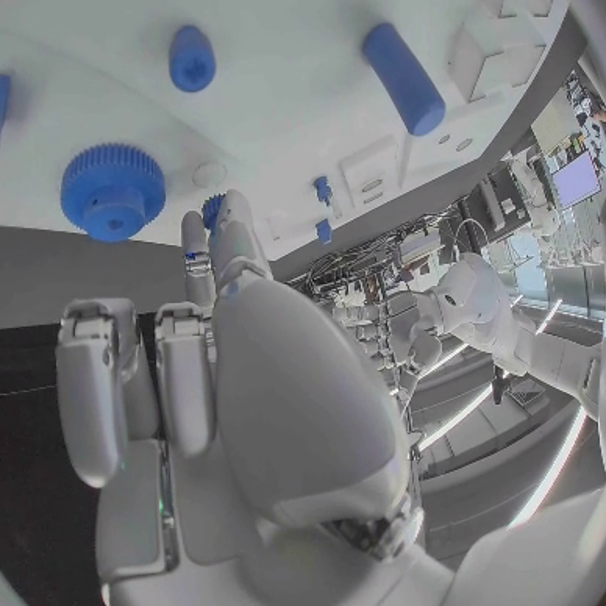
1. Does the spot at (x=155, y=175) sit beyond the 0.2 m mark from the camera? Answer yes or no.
No
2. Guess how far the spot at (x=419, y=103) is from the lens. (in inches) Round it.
2 in
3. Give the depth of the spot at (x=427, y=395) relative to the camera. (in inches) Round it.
158 in
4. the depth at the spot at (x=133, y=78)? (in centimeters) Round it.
4 cm
